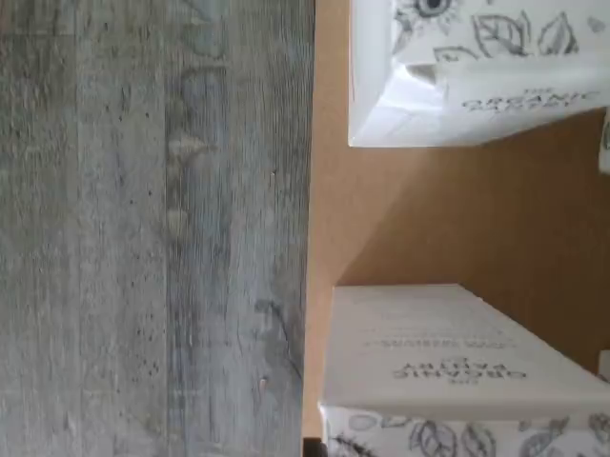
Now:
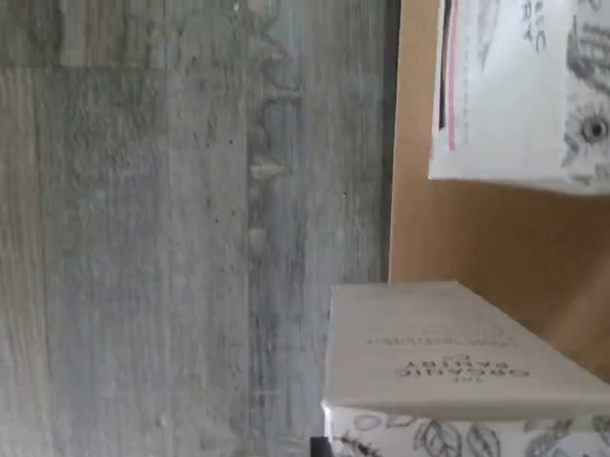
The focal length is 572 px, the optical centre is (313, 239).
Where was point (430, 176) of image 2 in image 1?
[350, 143]
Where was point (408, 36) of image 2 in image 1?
out of view
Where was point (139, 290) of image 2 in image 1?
[45, 278]
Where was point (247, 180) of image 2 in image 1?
[165, 156]
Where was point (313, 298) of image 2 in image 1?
[238, 287]
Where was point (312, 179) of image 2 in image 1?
[236, 156]
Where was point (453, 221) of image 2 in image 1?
[376, 194]
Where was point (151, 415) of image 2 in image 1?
[58, 417]
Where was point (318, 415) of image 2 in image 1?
[246, 417]
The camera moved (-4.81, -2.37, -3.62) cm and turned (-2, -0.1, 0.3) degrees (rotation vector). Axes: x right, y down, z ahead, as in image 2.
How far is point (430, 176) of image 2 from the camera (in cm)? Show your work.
In image 1: (350, 143)
Lens distortion: small
Without the rotation = (350, 143) rotated by (2, 0.1, -0.3) degrees = (351, 122)
Parallax in x = 351 − 430 = -79 px
Pixels from centre = 351 − 313 = 38 px
Depth = (focal length × move right − pixels from centre × move ahead) ÷ parallax = (572 × (-4.81) − 38 × (-3.62)) ÷ (-79) = (-2751.32 − (-137.56)) ÷ (-79) = -2613.76 ÷ (-79) = 33.1 cm
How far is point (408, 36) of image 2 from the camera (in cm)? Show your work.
In image 1: out of view, so can't triangulate
Depth by eye ≈ 32.7 cm
